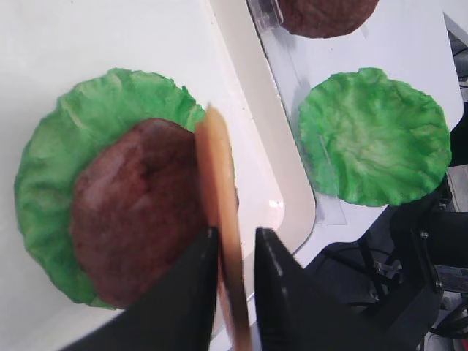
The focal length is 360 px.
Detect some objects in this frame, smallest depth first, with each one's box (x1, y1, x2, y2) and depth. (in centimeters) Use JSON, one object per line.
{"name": "brown burger patty", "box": [70, 119, 207, 307], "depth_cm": 16.0}
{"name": "green lettuce leaf", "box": [15, 69, 204, 308], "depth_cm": 16.9}
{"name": "white tray", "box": [0, 0, 314, 351], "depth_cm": 24.9}
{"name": "brown burger patty", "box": [279, 0, 379, 38], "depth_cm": 26.7}
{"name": "green lettuce leaf", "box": [299, 68, 451, 206], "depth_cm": 28.4}

